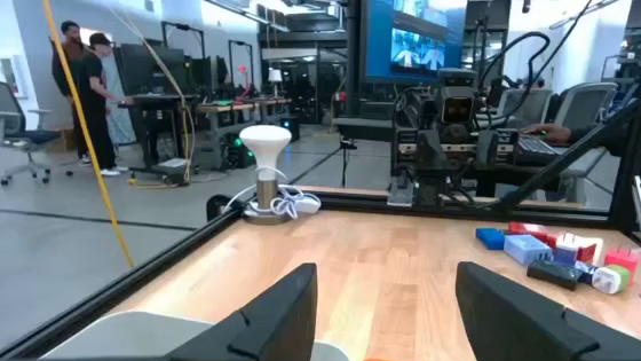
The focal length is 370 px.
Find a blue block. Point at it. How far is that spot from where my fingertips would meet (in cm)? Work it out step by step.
Where the fingertips would meet: at (385, 275), depth: about 11.0 cm
Blue block: at (527, 250), depth: about 53.4 cm
Forward = object depth - fingertip depth = 53.4 - 11.0 = 42.4 cm
Right of the fingertips: about 24.5 cm
Down from the fingertips: about 3.9 cm
Total distance = sqrt(forward^2 + right^2 + down^2) = sqrt(42.4^2 + 24.5^2 + 3.9^2) = 49.1 cm
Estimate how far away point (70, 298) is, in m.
1.953
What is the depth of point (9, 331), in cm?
167.8
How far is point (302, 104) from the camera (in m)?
5.273
